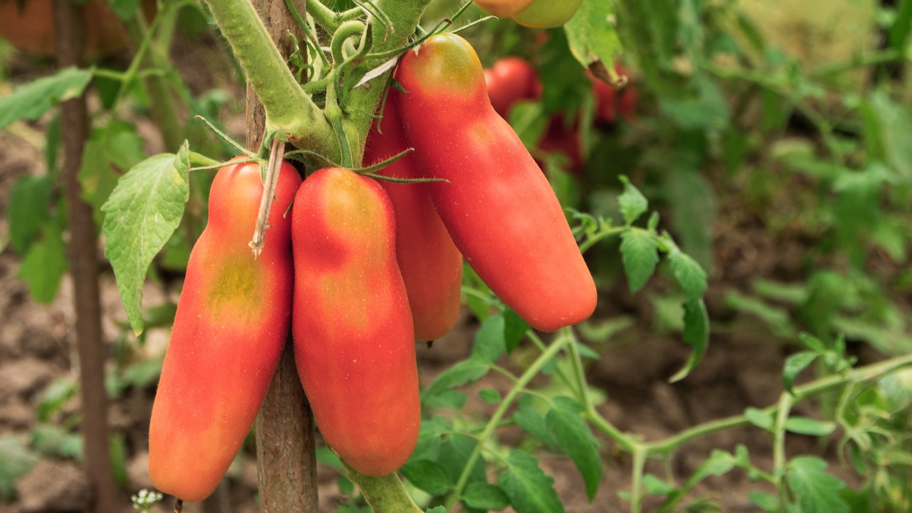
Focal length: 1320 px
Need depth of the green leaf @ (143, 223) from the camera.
17.7 inches
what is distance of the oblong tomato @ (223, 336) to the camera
16.9 inches
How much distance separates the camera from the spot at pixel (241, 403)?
17.1 inches
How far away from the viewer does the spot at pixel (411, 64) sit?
17.7 inches
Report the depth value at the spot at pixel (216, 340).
16.9 inches
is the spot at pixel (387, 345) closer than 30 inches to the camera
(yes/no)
yes
